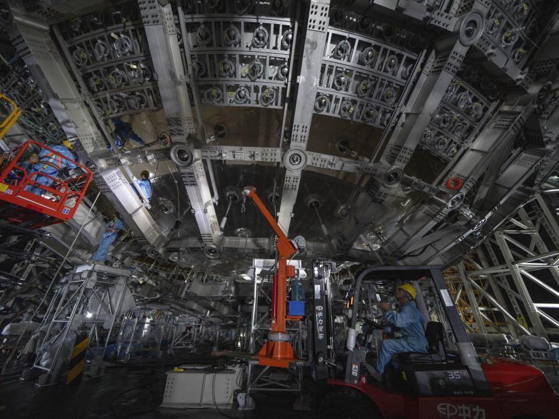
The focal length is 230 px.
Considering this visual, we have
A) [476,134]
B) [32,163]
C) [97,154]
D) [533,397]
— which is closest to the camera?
[533,397]

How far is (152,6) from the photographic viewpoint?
5.59 metres

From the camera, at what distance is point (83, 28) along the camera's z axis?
255 inches

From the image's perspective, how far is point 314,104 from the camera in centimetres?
688

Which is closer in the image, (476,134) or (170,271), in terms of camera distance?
(476,134)

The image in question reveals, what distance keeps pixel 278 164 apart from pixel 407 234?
5432 millimetres

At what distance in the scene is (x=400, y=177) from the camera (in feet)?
23.6

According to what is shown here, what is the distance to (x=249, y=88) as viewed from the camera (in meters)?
6.94

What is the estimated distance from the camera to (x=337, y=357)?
492 cm

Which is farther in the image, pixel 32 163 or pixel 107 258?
pixel 107 258

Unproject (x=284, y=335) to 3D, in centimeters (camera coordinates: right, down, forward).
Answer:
(9, 254, 456)

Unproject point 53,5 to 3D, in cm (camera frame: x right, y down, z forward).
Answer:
(-575, -520, 564)

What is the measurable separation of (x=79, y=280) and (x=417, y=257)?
1137cm

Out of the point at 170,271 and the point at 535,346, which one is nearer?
the point at 535,346

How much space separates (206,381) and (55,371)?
4.13m

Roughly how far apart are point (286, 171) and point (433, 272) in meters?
4.72

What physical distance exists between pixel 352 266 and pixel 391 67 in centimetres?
928

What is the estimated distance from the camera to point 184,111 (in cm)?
663

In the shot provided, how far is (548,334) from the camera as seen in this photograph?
13.6 m

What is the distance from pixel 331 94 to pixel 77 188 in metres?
9.36

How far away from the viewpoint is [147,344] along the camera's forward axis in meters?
14.5

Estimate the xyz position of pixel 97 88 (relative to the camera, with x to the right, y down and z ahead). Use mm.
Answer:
(-5771, -3825, 7041)

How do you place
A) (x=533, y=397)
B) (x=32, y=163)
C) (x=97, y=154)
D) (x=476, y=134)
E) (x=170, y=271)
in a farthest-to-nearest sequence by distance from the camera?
(x=170, y=271), (x=476, y=134), (x=97, y=154), (x=32, y=163), (x=533, y=397)
